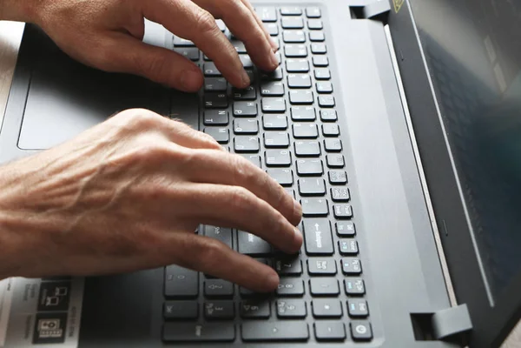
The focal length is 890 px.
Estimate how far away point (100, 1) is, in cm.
92.8
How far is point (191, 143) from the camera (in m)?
0.840
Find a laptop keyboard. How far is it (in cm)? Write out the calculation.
Position in the image: (306, 174)
Edges: (274, 341), (287, 7)
Apparent size = √((287 - 274)² + (341 - 7)²) = 334 px
Actual size ≈ 33.0 cm
Distance = focal length × actual size / apparent size = 890 × 33.0 / 334 = 87.9 cm
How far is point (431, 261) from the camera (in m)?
0.850
